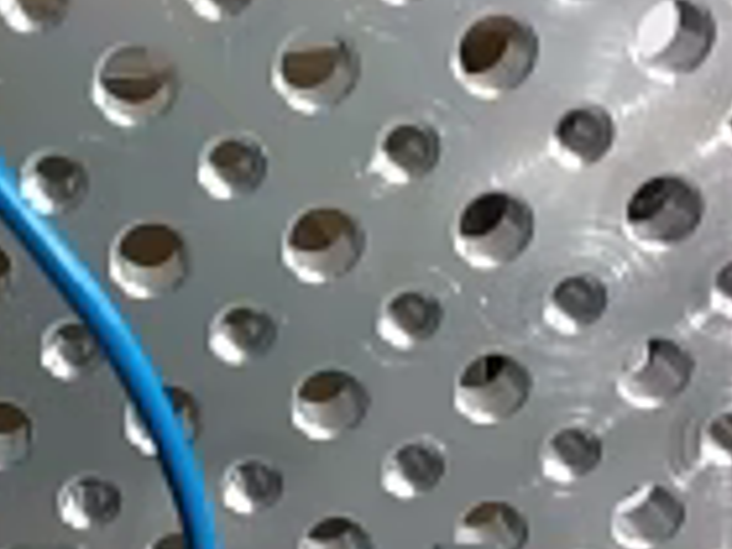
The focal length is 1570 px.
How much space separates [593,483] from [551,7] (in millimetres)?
59

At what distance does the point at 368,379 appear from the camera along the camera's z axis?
18.9cm

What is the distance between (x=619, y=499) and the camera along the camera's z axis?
0.657 feet

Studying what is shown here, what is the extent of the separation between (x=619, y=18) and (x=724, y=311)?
39 mm

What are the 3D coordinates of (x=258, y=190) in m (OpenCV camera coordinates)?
(-0.012, -0.009, 0.179)

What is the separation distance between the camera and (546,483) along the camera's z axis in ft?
0.65

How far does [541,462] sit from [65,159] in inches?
2.73

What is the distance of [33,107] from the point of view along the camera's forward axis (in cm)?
17.2

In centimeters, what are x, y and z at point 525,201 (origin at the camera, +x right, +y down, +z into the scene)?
(1.8, -0.8, 18.6)

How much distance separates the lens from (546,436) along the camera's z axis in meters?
0.20

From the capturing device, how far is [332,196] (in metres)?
0.18

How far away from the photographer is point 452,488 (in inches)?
7.71

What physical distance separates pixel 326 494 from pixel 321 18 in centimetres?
5.8

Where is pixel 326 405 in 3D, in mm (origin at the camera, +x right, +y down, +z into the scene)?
(-5, 16, 195)

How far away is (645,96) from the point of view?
185mm

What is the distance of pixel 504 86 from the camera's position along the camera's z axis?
182 mm
